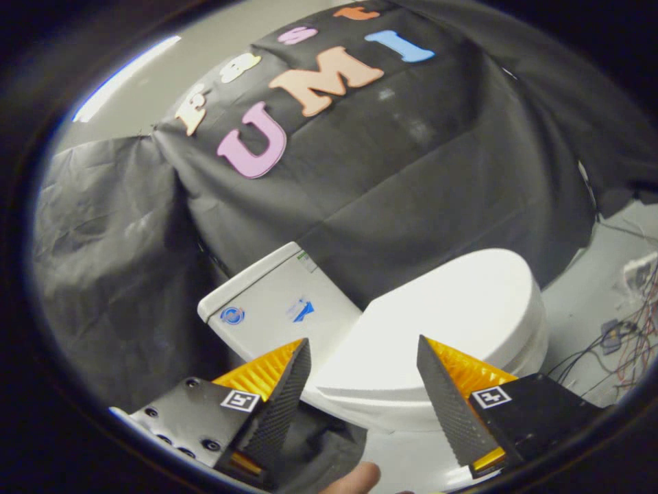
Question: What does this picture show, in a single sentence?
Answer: It shows a fisheye view of a two-fingered gripper facing a white toilet set up in front of a dark cloth decorated with colorful letters.

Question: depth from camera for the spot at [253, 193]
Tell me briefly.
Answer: Its depth is about 81.4 cm.

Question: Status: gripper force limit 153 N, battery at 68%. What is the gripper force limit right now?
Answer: The gripper force limit is 153 N.

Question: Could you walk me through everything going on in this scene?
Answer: A white toilet stands in front of a dark cloth backdrop, with colorful letters fixed to the cloth. Two black and yellow gripper fingers reach in from the bottom, and a fingertip shows between them. Some loose cables lie on the floor to the right.

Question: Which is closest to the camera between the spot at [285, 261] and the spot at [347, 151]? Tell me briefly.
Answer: The spot at [285, 261] is nearer.

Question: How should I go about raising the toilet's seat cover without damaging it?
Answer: Lift gently from its front edge.

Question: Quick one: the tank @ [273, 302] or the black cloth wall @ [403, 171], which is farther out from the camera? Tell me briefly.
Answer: The black cloth wall is more distant.

